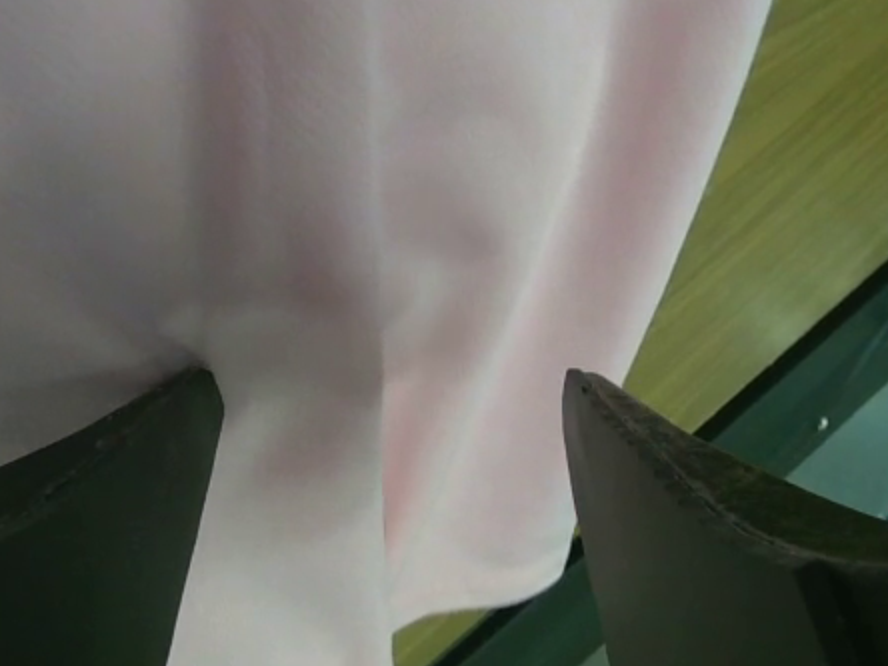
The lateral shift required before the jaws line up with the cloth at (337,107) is 0.007 metres to the left.
